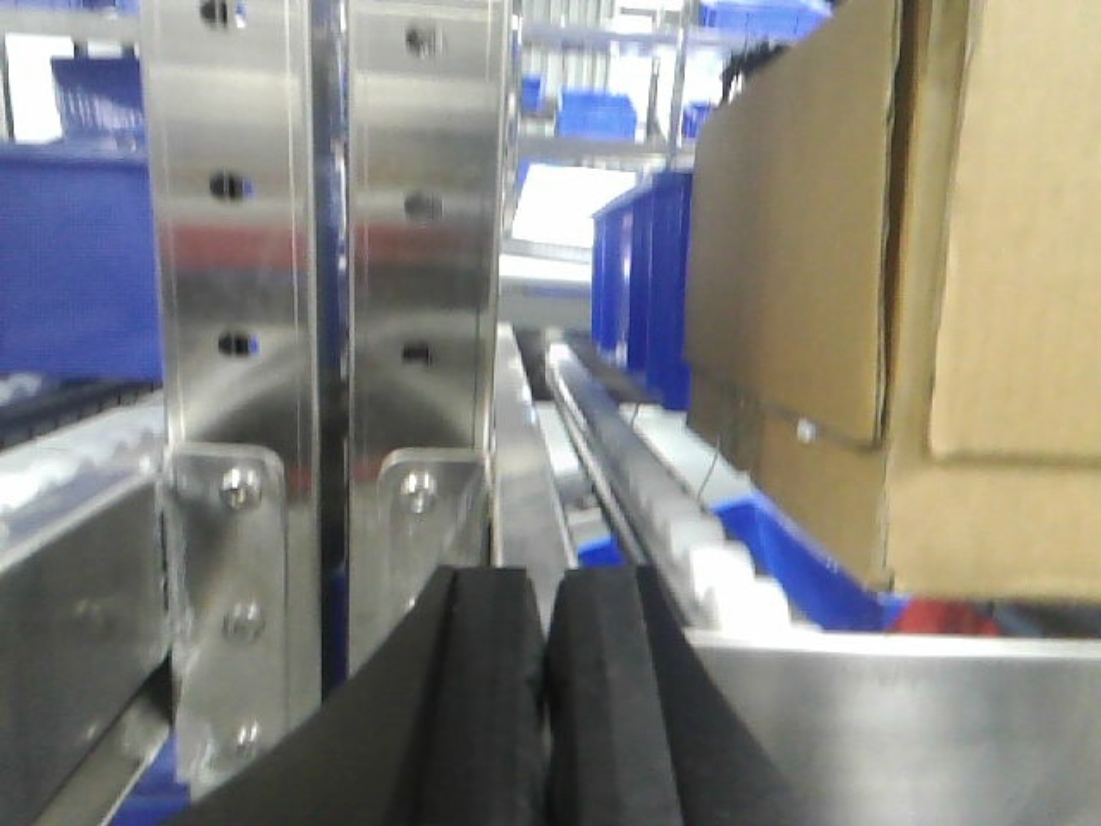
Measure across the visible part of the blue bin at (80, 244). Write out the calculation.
Actual size ≈ 19.5 cm
Edge pixels: (80, 150), (80, 377)
Size in pixels = 377 − 150 = 227 px
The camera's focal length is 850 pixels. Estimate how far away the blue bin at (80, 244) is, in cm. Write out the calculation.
Depth = focal length × actual size ÷ size in pixels = 850 × 19.5 ÷ 227 = 73.0 cm
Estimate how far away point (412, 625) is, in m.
0.099
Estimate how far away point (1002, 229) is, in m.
0.259
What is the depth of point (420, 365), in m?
0.289
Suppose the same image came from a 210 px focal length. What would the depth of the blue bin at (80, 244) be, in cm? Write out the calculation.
Depth = focal length × actual size ÷ size in pixels = 210 × 19.5 ÷ 227 = 18.0 cm
